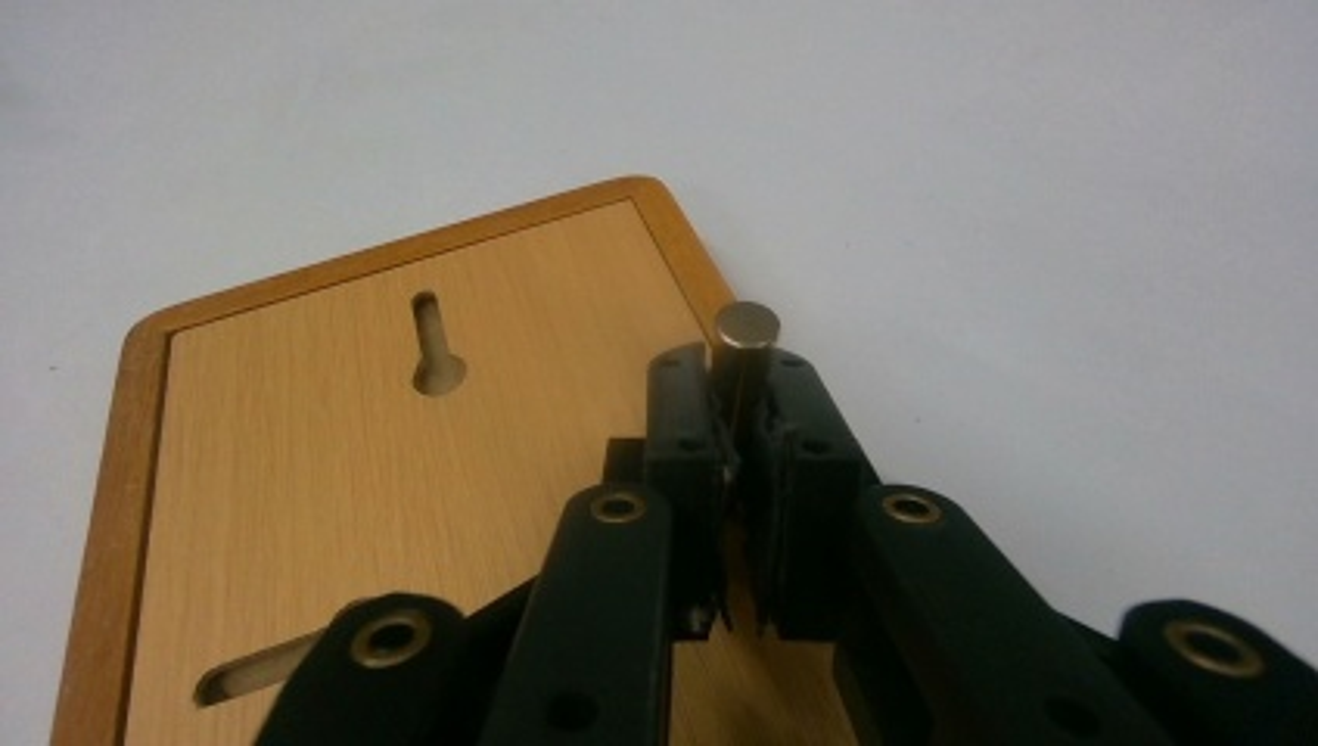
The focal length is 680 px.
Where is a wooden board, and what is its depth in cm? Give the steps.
Location: (309, 489)
Edges: (78, 599), (696, 240)
Span in the image = sqrt((696 - 78)**2 + (599 - 240)**2) = 715 px
Physical span ~ 12.5 cm
Depth = focal length * physical span / span in the image = 680 * 12.5 / 715 = 11.9 cm
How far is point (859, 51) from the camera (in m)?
0.227
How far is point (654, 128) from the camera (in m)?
0.208
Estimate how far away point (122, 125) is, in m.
0.230
